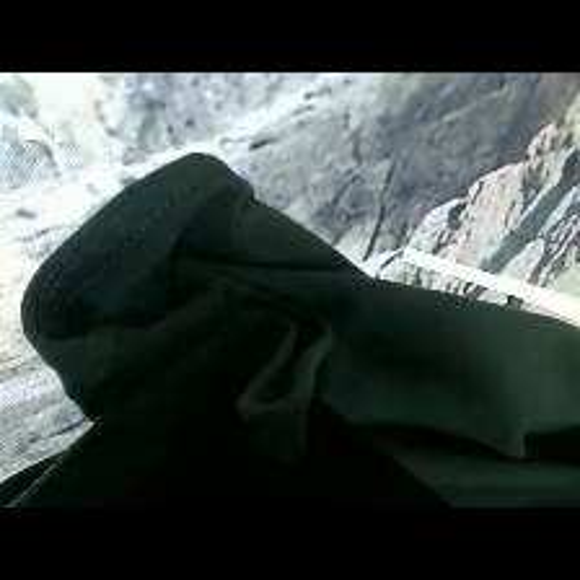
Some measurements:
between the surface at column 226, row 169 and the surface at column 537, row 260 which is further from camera The surface at column 537, row 260 is the more distant one.
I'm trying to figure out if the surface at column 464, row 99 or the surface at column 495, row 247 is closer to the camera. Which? The surface at column 464, row 99 is closest.
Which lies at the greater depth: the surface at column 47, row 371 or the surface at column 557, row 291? The surface at column 557, row 291 is the more distant one.
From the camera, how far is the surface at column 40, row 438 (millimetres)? The surface at column 40, row 438 sits about 188 millimetres away.
